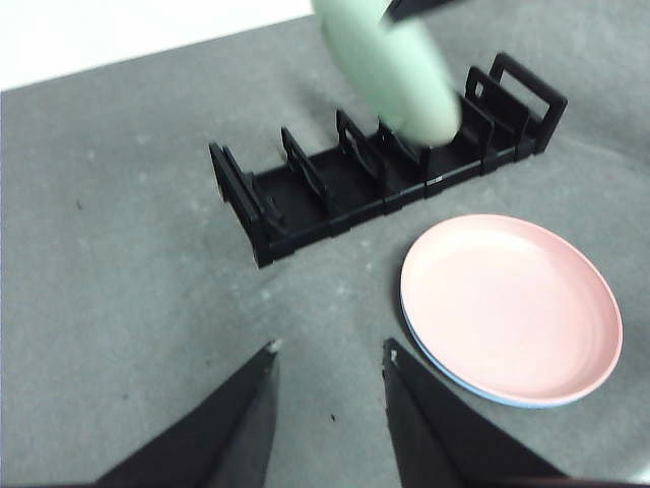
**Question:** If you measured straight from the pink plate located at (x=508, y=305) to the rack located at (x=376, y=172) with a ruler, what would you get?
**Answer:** 19.8 cm

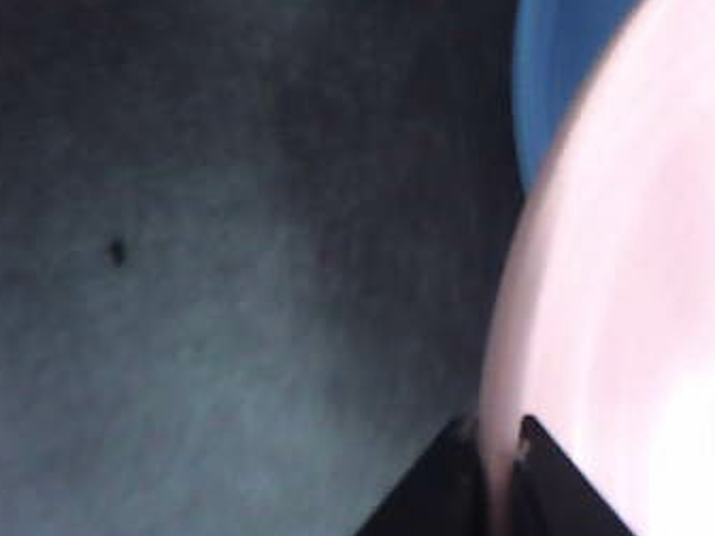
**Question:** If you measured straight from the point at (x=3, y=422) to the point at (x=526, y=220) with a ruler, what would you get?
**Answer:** 12.8 cm

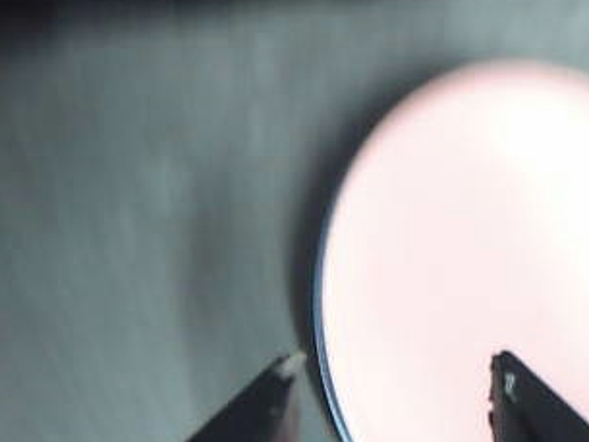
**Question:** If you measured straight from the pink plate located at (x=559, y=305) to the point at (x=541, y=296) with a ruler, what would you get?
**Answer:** 0.9 cm

